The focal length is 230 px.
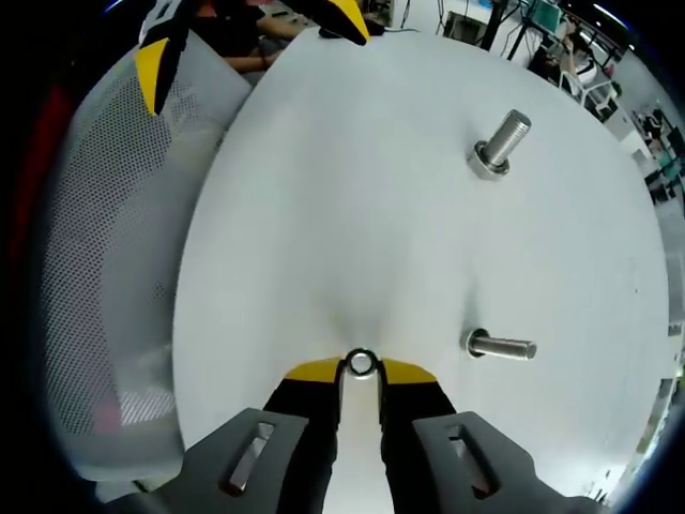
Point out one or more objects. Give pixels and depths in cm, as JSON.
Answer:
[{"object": "small bolt", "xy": [499, 346], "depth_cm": 9.3}, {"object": "large bolt", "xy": [499, 144], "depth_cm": 12.4}, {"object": "small washer", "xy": [361, 363], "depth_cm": 11.9}]

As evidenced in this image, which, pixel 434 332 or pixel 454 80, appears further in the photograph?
pixel 454 80

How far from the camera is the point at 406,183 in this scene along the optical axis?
0.156 m

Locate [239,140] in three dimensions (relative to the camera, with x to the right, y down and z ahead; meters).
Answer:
(-0.106, -0.114, 0.174)

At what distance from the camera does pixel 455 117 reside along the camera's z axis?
0.177 m

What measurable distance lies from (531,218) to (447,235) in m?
0.092

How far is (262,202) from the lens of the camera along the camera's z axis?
6.12 inches

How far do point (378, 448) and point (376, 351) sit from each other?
71mm

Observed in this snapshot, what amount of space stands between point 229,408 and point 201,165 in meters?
0.213

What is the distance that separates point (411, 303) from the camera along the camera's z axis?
13.5cm

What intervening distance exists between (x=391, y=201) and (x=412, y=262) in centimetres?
4.5

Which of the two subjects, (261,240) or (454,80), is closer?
(261,240)

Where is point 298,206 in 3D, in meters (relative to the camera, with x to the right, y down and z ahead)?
(-0.037, -0.039, 0.153)

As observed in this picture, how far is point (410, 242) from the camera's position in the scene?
145 millimetres

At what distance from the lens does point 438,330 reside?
131 mm

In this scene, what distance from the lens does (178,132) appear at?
14.3 centimetres

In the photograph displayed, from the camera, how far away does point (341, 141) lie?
0.167m

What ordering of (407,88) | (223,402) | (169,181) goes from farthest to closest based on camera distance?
(407,88) > (169,181) > (223,402)
